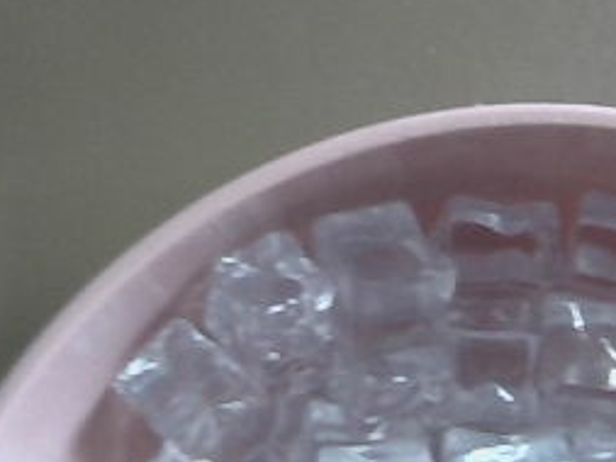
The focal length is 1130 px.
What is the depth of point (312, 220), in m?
0.216
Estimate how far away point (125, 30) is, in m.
0.277
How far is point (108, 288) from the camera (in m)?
0.177
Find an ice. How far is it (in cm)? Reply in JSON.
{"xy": [181, 382], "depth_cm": 22.1}
